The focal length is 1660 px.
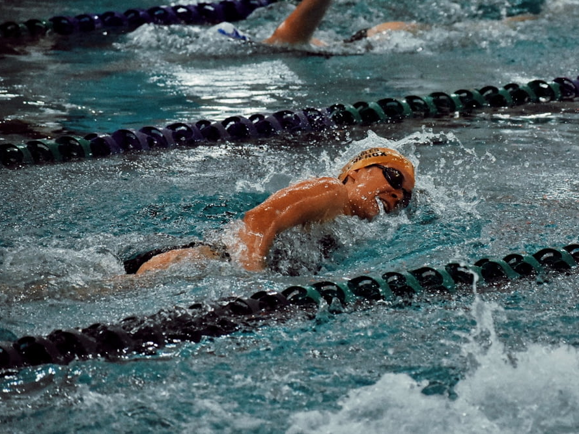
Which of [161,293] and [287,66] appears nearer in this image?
[161,293]

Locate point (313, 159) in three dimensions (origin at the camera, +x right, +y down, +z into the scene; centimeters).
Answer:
(13, -32, 916)

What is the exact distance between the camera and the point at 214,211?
7.69 metres

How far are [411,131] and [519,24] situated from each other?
561 centimetres

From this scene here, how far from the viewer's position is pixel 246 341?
5270 mm

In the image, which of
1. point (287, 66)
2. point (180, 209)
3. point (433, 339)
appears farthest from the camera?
point (287, 66)

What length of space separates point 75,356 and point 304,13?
344 inches

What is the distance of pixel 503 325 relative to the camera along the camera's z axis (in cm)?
553

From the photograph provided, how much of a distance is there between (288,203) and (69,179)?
258 cm

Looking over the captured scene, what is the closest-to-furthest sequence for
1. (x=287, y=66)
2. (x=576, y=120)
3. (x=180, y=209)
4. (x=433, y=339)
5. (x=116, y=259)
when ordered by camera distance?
(x=433, y=339) < (x=116, y=259) < (x=180, y=209) < (x=576, y=120) < (x=287, y=66)

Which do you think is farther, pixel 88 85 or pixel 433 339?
pixel 88 85

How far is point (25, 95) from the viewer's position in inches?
437

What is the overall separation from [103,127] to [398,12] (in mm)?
7412

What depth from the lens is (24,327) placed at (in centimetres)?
533

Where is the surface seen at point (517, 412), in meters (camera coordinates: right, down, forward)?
(0.64, 0.55, 4.66)

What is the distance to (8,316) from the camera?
17.9ft

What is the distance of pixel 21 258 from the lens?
6372 mm

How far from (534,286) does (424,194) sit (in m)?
1.50

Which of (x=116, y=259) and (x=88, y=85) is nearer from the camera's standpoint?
(x=116, y=259)

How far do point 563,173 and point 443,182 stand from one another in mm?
686

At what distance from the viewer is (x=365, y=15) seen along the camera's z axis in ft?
55.2

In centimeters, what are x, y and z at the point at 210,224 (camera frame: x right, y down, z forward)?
(-35, 3, 739)

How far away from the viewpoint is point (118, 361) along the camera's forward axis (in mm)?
5012
